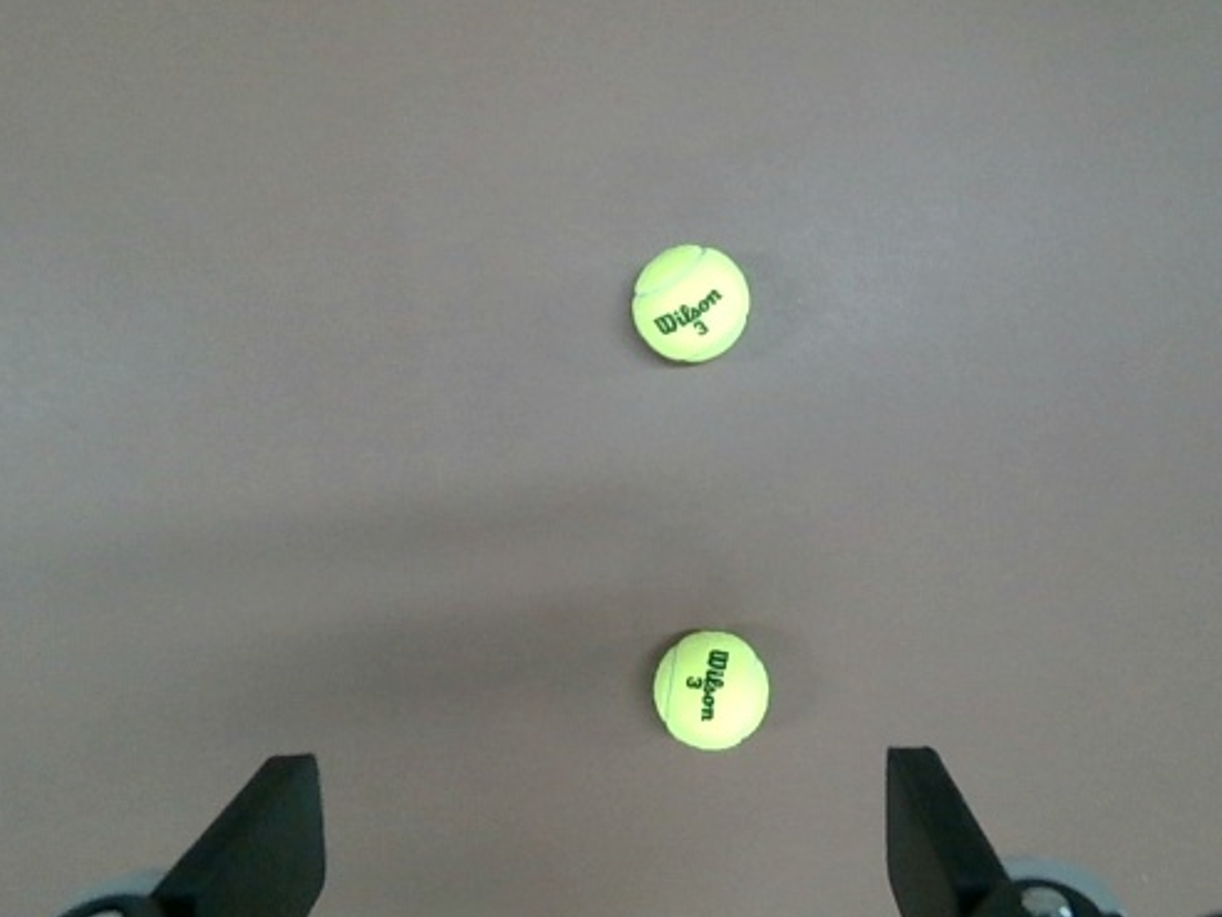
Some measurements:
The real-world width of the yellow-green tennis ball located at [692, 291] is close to 2.6 inches.
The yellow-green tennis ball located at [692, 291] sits 21.2 inches from the camera.
